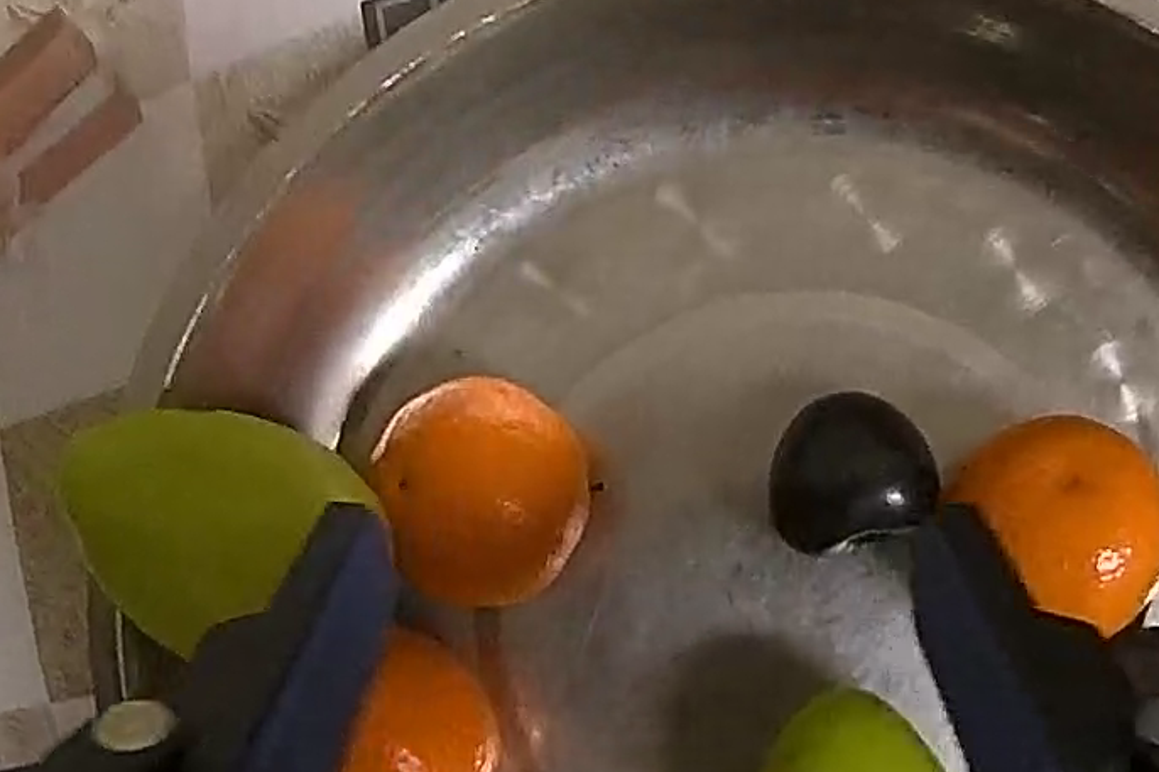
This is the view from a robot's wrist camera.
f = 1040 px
The way the steel bowl at pixel (820, 146) must go, vertically in the frame, to land at the dark plum at pixel (854, 470) is down.
To be horizontally centred in the photo, the dark plum at pixel (854, 470) would need to move left.
